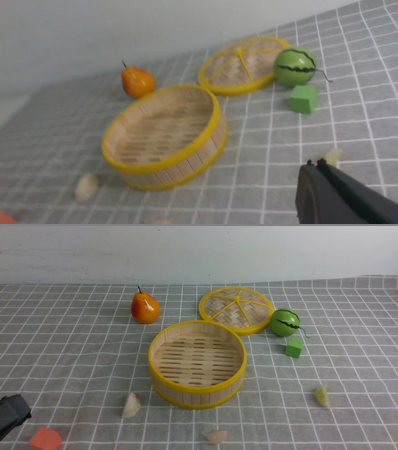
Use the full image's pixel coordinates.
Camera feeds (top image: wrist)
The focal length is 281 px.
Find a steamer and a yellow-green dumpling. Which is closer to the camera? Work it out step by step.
Steamer: pixel (199, 159), depth ~ 44.8 cm
Yellow-green dumpling: pixel (333, 154), depth ~ 40.3 cm
Depths: 40.3 < 44.8
Answer: yellow-green dumpling
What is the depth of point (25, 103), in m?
1.00
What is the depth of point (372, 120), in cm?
42.6
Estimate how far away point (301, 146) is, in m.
0.44
